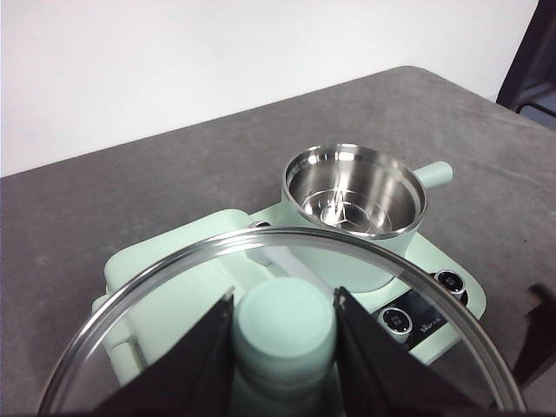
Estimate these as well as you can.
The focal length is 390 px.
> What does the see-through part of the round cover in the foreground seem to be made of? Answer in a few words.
Clear glass
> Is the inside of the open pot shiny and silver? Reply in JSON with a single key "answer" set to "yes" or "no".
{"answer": "yes"}
> Compare the point at [345, 268] with the point at [35, 235]: which one is closer to the camera?
the point at [345, 268]
> Let me know whether the spot located at [355, 195] is farther from the camera than 10 inches.
yes
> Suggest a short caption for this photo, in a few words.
Mint-green cookware on a dark table
> For this image, determine the depth of the point at [306, 357]. In inches, please.
3.9 inches
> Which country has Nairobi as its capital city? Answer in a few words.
Kenya
